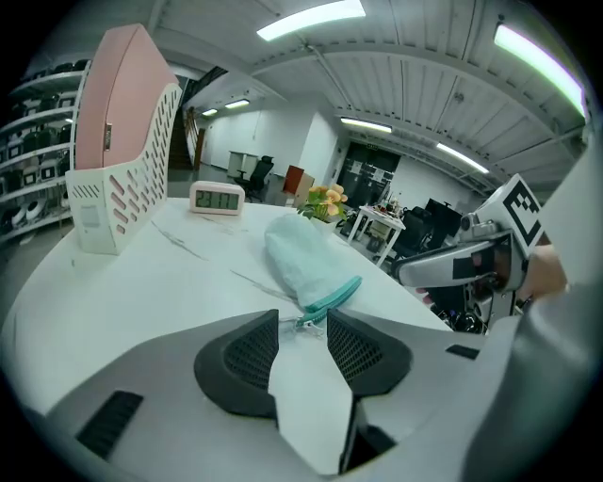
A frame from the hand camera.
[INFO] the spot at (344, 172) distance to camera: 4490 millimeters
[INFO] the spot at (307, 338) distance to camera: 137 millimeters
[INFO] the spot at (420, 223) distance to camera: 1835 millimeters
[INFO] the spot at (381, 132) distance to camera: 2981 millimeters
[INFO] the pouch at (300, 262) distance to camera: 212 millimeters
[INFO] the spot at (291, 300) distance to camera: 178 millimeters
